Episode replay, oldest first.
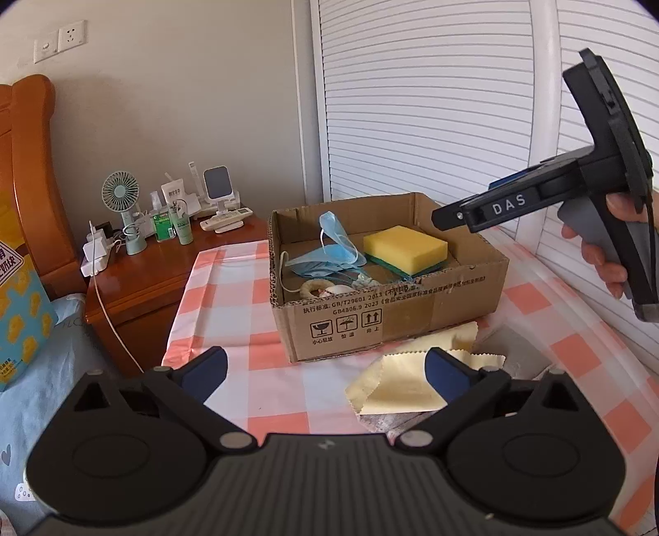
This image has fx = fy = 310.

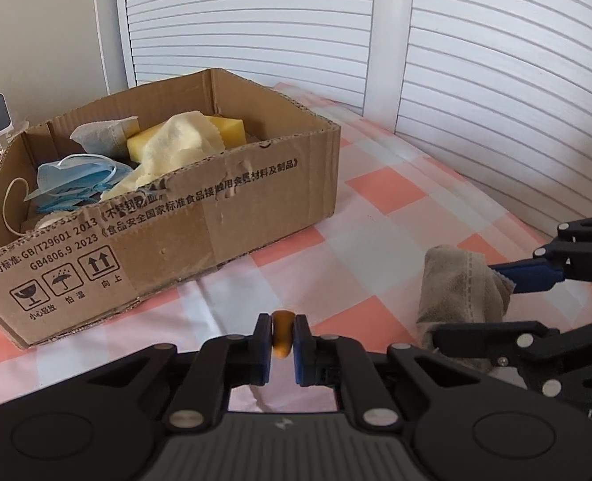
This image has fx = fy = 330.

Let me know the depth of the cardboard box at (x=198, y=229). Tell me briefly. 183 mm, roughly.
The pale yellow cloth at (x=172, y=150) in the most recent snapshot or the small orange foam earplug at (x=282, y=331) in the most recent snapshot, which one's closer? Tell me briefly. The small orange foam earplug is closer.
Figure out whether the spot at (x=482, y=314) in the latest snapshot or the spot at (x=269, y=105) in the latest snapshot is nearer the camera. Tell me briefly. The spot at (x=482, y=314) in the latest snapshot sits closer.
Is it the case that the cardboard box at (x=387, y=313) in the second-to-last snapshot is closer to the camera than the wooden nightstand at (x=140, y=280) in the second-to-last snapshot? Yes.
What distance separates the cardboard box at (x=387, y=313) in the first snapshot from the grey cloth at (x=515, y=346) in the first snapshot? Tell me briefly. About 145 mm.
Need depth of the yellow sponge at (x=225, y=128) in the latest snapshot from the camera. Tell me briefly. Close to 249 mm.
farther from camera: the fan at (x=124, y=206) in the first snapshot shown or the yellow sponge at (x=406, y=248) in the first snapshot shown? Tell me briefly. The fan.
